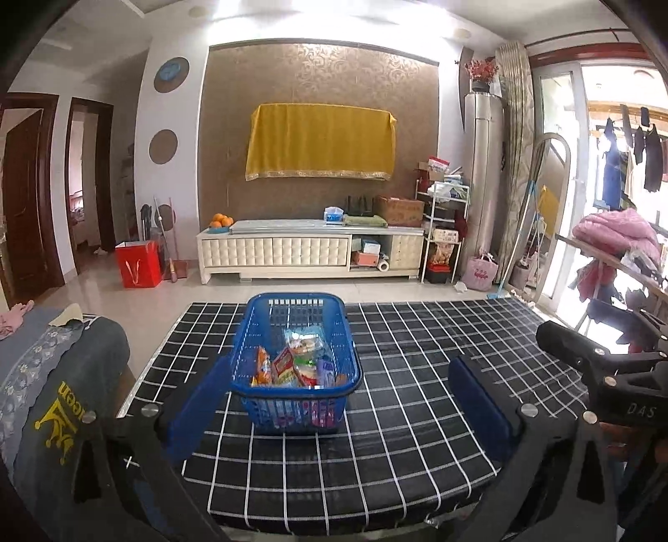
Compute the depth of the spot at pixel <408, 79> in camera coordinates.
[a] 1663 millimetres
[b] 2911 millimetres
a

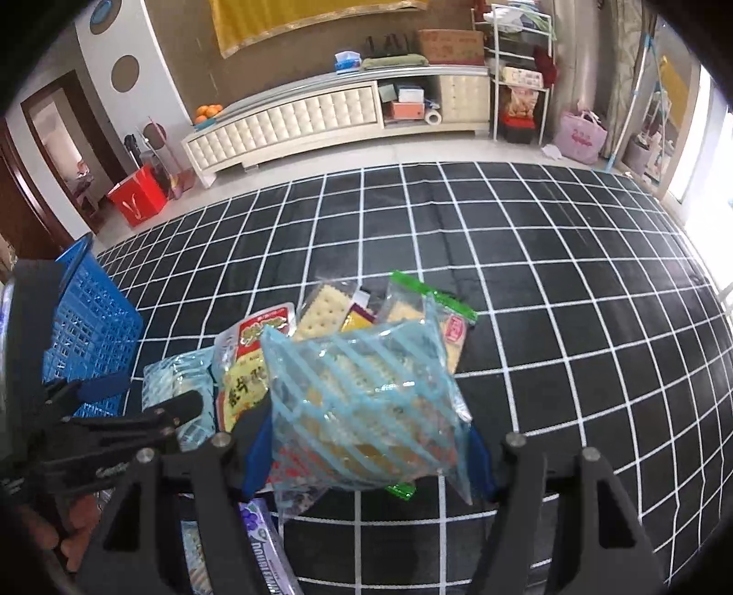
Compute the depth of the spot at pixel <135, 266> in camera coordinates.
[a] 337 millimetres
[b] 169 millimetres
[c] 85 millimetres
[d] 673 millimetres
a

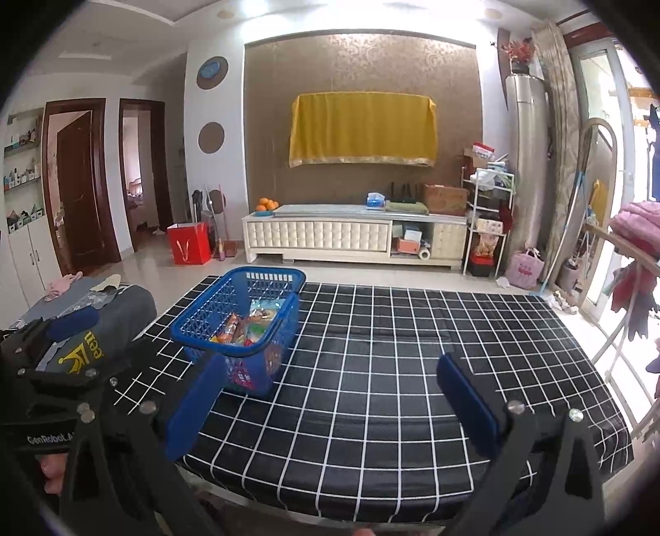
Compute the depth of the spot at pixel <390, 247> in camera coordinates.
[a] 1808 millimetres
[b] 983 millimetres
a

